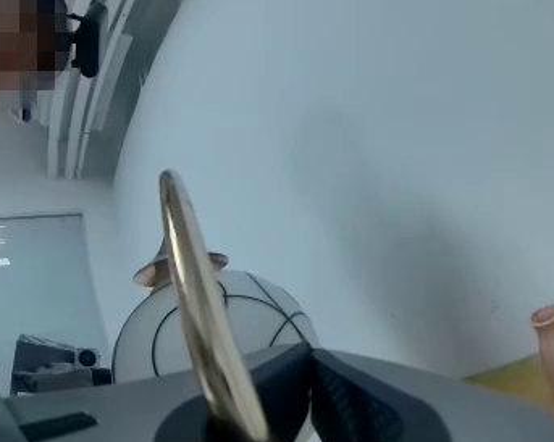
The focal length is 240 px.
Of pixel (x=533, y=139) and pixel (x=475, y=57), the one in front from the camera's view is pixel (x=533, y=139).
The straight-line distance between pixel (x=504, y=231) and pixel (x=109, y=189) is 257.8 cm.
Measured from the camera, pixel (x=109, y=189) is 202.7 cm away.
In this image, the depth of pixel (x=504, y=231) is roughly 29.3 cm.
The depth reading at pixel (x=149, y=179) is 129.1 cm.
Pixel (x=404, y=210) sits 41.7 cm from the camera.
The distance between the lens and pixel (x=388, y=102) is 42.2 cm.
